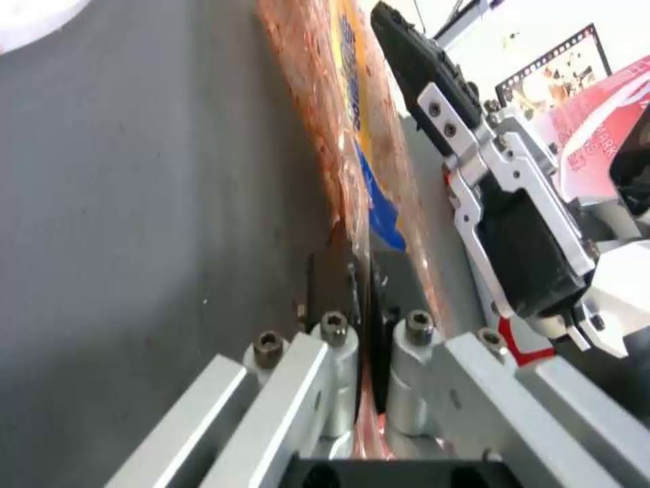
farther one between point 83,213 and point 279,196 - point 279,196
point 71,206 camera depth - 0.09 m
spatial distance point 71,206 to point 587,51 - 1.74 m
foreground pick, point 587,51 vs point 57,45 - point 57,45
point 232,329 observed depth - 0.12 m
